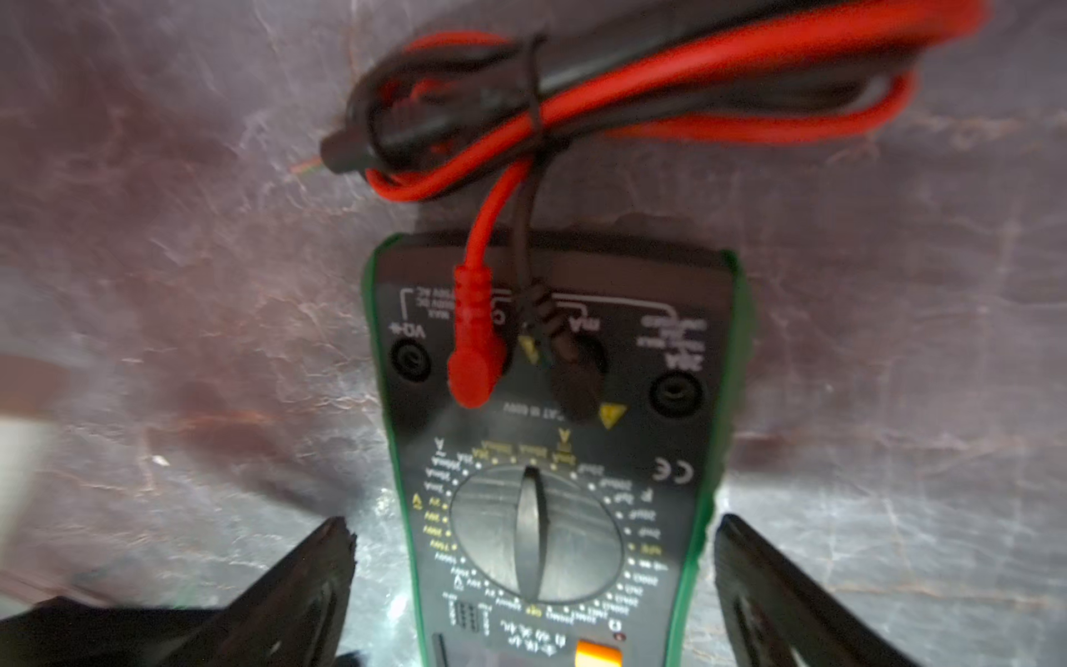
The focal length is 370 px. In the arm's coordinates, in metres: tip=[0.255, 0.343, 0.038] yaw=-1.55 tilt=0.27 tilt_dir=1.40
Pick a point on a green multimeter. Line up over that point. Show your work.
Green multimeter: at (557, 515)
Spot straight below the gripper: (529, 540)
Offset right in the image ≈ 0.007 m
Offset up in the image ≈ 0.009 m
Image right, in the arm's axes = (cos(yaw), sin(yaw)) = (cos(-1.55), sin(-1.55)) = (0.021, -1.000)
Image up, in the arm's axes = (-sin(yaw), cos(yaw)) = (1.000, 0.021)
Move = offset right * image right + offset up * image up = 0.007 * (0.021, -1.000) + 0.009 * (1.000, 0.021) = (0.009, -0.007) m
New position = tip + move = (0.255, 0.343) + (0.009, -0.007) = (0.264, 0.336) m
Length of the move = sqrt(0.009^2 + (-0.007)^2) = 0.011 m
Lined up before the move (within 0.02 m)? 0.011 < 0.02, so yes
